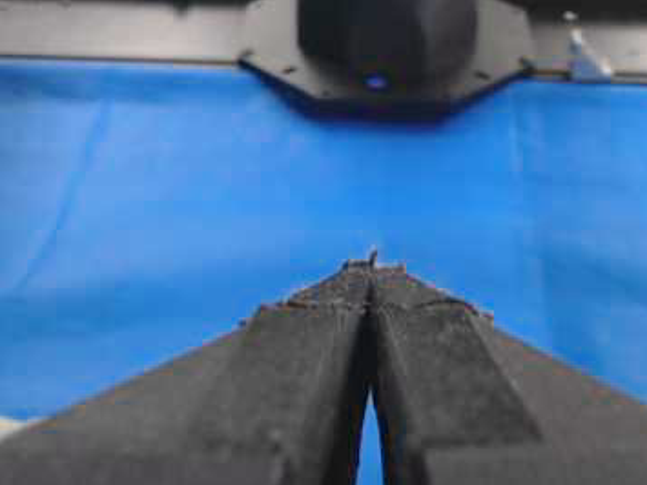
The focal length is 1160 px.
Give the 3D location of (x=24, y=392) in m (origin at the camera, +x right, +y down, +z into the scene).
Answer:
(-0.032, 0.016, 0.124)

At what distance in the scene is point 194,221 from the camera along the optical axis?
607mm

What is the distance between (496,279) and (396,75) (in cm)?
18.6

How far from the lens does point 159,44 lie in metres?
0.78

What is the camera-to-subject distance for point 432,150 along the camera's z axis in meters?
0.66

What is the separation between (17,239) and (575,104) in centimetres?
34.2

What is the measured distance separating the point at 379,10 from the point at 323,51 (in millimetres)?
51

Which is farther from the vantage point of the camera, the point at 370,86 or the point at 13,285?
the point at 370,86

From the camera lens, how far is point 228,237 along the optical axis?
591 millimetres

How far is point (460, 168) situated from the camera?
2.140 ft

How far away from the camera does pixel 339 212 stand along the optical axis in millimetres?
617

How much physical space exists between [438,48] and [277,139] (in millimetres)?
114

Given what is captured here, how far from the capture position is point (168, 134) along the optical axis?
26.76 inches

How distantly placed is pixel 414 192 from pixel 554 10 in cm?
27.8

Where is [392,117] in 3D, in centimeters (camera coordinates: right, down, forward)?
(4.1, -7.4, 68.7)

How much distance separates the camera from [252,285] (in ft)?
1.83

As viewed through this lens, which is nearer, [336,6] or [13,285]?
[13,285]

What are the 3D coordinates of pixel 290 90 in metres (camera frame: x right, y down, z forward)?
(-0.020, -0.091, 0.698)

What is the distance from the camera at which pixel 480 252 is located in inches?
22.97

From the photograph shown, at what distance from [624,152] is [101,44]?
349 mm
